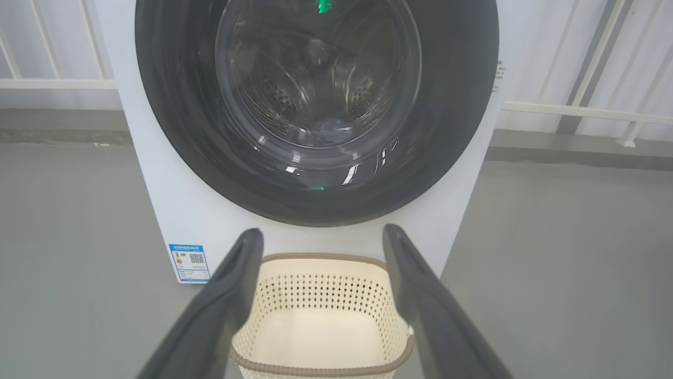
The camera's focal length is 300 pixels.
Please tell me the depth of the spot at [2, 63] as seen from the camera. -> Roughly 101.1cm from the viewpoint.
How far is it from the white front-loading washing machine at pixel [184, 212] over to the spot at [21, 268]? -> approx 45.8cm
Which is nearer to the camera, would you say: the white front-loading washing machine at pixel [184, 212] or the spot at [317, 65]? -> The spot at [317, 65] is nearer.
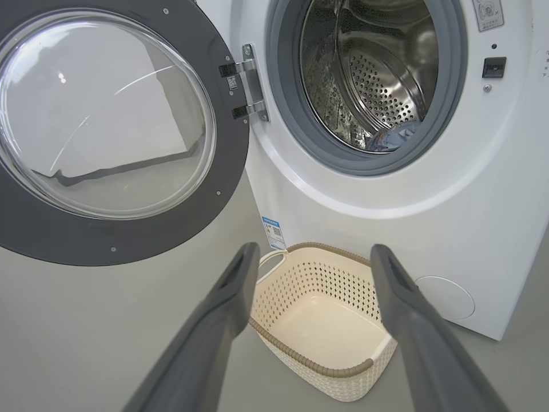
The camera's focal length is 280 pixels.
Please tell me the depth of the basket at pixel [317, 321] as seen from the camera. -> Roughly 58.7cm from the viewpoint.
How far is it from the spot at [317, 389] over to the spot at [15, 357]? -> approx 72.8cm
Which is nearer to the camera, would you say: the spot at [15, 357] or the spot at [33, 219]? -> The spot at [33, 219] is nearer.
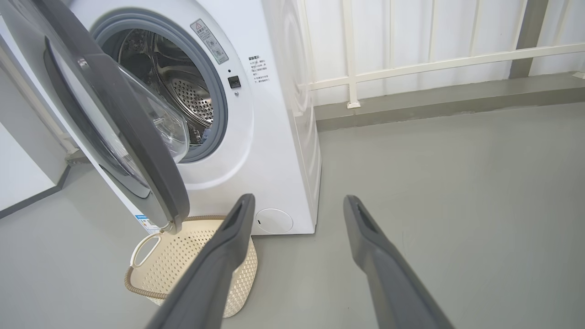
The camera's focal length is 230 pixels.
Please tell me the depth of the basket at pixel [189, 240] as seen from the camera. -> Roughly 64.2cm from the viewpoint.
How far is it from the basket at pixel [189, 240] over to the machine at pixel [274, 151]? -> approx 38.8cm
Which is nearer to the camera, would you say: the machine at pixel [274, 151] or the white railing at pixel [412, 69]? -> The machine is nearer.
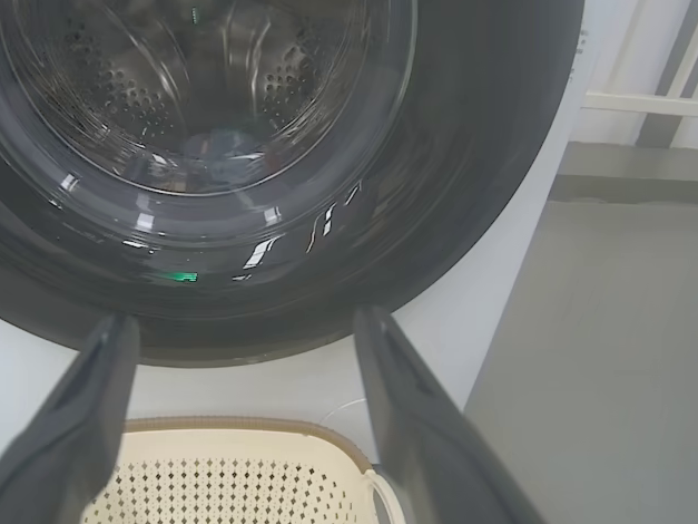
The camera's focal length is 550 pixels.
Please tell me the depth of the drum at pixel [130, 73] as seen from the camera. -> Roughly 36.8cm from the viewpoint.
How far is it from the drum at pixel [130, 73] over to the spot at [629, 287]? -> approx 100.3cm
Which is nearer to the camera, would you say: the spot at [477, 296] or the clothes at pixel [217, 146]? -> The clothes at pixel [217, 146] is nearer.
